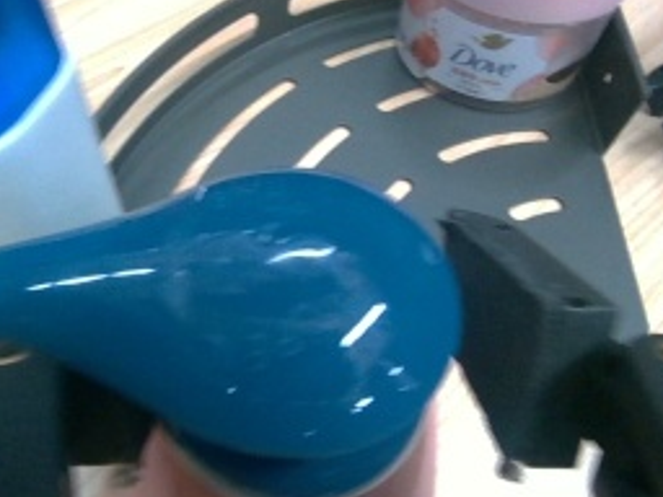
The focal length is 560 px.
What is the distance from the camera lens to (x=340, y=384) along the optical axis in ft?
0.23

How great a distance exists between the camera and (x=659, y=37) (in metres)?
0.34

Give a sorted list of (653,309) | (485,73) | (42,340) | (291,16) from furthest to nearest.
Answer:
(291,16), (485,73), (653,309), (42,340)

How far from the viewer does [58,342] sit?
68 mm

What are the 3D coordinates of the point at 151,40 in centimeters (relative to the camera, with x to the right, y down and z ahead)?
(-9.8, -11.3, 29.2)

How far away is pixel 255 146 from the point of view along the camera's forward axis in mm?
260

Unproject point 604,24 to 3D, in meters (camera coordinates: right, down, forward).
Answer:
(0.120, -0.100, 0.265)

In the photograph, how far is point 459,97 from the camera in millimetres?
283

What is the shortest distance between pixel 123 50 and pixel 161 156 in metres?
0.08

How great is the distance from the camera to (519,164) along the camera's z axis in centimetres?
27.0

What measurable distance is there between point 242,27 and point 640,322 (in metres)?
0.23

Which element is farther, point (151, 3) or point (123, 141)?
point (151, 3)

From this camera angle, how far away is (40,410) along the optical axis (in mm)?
58

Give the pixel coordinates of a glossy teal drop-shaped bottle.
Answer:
(236, 311)

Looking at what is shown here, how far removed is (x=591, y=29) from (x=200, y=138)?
0.18 m

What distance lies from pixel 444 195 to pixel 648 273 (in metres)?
0.09

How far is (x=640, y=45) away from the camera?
1.081 ft

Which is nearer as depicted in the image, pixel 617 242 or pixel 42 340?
pixel 42 340
